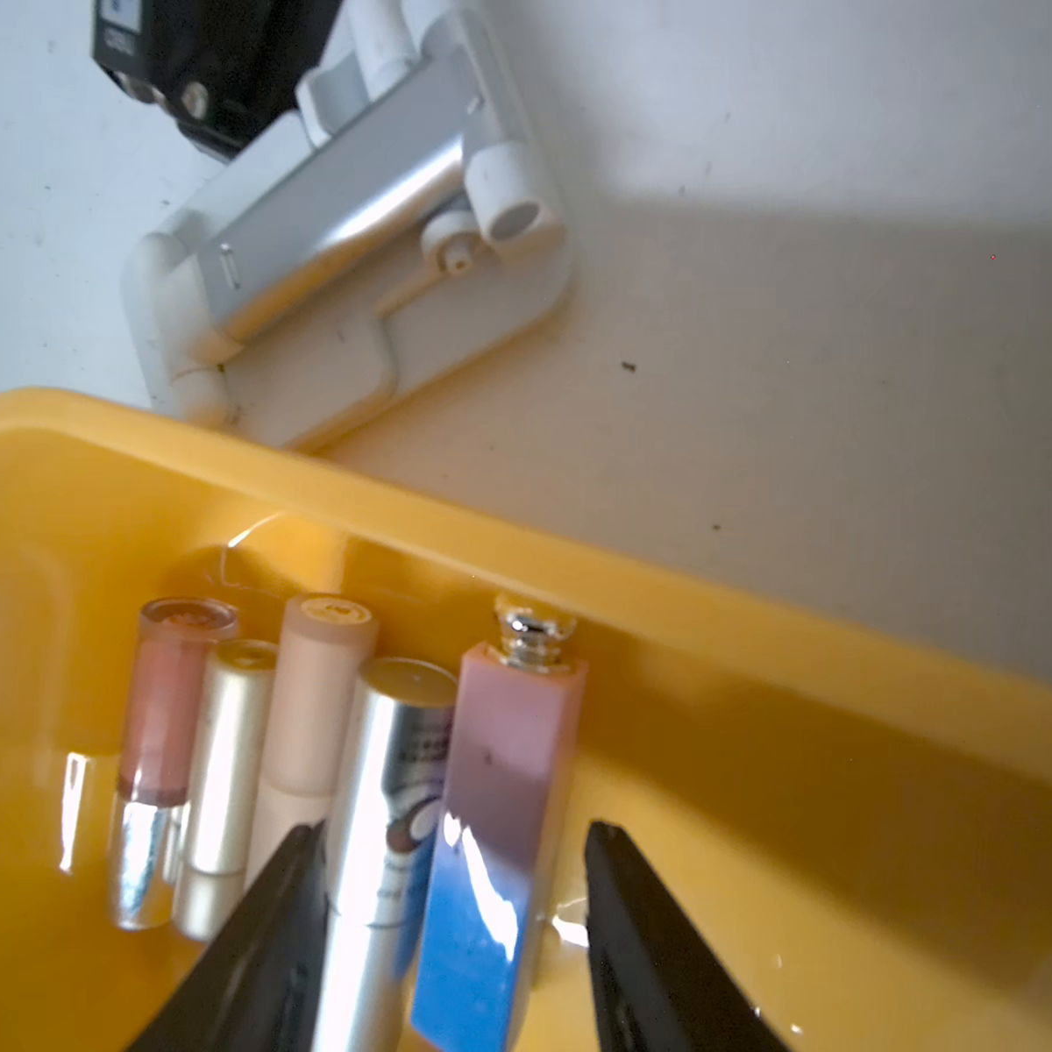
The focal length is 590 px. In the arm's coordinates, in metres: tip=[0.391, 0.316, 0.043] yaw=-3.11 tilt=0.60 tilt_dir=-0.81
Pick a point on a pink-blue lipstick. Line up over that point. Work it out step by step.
Pink-blue lipstick: pixel (508, 757)
Going straight down, the gripper lands at: (471, 829)
Offset right in the image ~ 0.006 m
Offset up in the image ~ 0.013 m
Image right, in the arm's axes = (cos(yaw), sin(yaw)) = (cos(-3.11), sin(-3.11)) = (-1.000, -0.032)
Image up, in the arm's axes = (-sin(yaw), cos(yaw)) = (0.032, -1.000)
Move = offset right * image right + offset up * image up = 0.006 * (-1.000, -0.032) + 0.013 * (0.032, -1.000) = (-0.006, -0.013) m
Goal = tip + move = (0.391, 0.316) + (-0.006, -0.013) = (0.385, 0.303) m
Length of the move = sqrt((-0.006)**2 + (-0.013)**2) = 0.014 m
Lined up already (within 0.02 m)? 0.014 < 0.02, so yes
